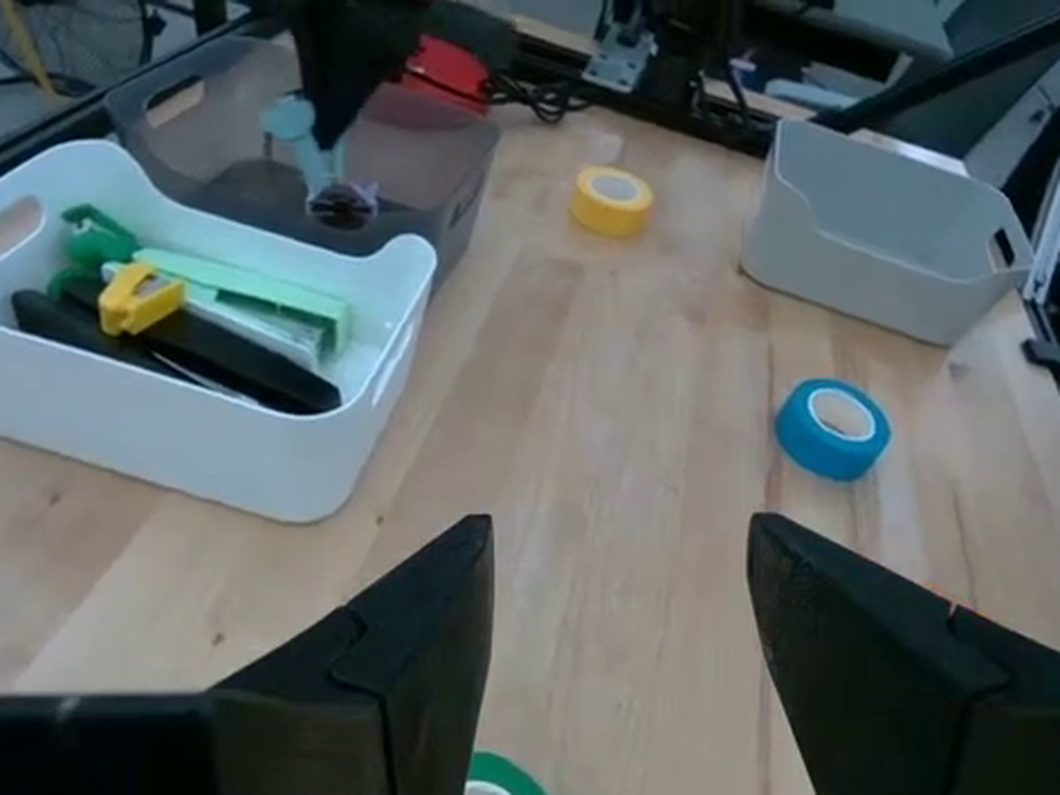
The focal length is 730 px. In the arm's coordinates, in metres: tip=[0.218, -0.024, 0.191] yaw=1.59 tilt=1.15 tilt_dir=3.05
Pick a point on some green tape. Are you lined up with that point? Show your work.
Green tape: at (492, 771)
Where the gripper would land if it went straight down: below the picture
Error right in the picture ~ 0.015 m
Error up in the picture ~ 0.028 m
Picture right, in the arm's axes = (cos(yaw), sin(yaw)) = (cos(1.59), sin(1.59)) = (-0.019, 1.000)
Picture up, in the arm's axes = (-sin(yaw), cos(yaw)) = (-1.000, -0.019)
Move = error right * picture right + error up * picture up = 0.015 * (-0.019, 1.000) + 0.028 * (-1.000, -0.019) = (-0.028, 0.014) m
Goal = tip + move = (0.218, -0.024) + (-0.028, 0.014) = (0.190, -0.010) m
Length of the move = sqrt((-0.028)**2 + 0.014**2) = 0.031 m
Lined up (within 0.02 m)? 0.031 >= 0.02, so no
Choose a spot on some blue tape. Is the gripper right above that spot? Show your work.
Blue tape: at (832, 452)
Where the gripper would land if it went straight down: below the picture
Error right in the picture ~ 0.200 m
Error up in the picture ~ 0.216 m
Picture right, in the arm's axes = (cos(yaw), sin(yaw)) = (cos(1.59), sin(1.59)) = (-0.019, 1.000)
Picture up, in the arm's axes = (-sin(yaw), cos(yaw)) = (-1.000, -0.019)
Move = error right * picture right + error up * picture up = 0.200 * (-0.019, 1.000) + 0.216 * (-1.000, -0.019) = (-0.220, 0.196) m
Goal = tip + move = (0.218, -0.024) + (-0.220, 0.196) = (-0.002, 0.172) m
Length of the move = sqrt((-0.220)**2 + 0.196**2) = 0.295 m
Lined up (within 0.02 m)? 0.295 >= 0.02, so no
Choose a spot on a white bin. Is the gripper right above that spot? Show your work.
White bin: at (268, 461)
Where the gripper would land if it went straight down: below the picture
Error right in the picture ~ -0.090 m
Error up in the picture ~ 0.129 m
Picture right, in the arm's axes = (cos(yaw), sin(yaw)) = (cos(1.59), sin(1.59)) = (-0.019, 1.000)
Picture up, in the arm's axes = (-sin(yaw), cos(yaw)) = (-1.000, -0.019)
Move = error right * picture right + error up * picture up = -0.090 * (-0.019, 1.000) + 0.129 * (-1.000, -0.019) = (-0.127, -0.092) m
Goal = tip + move = (0.218, -0.024) + (-0.127, -0.092) = (0.091, -0.116) m
Length of the move = sqrt((-0.127)**2 + (-0.092)**2) = 0.157 m
Lined up (within 0.02 m)? 0.157 >= 0.02, so no
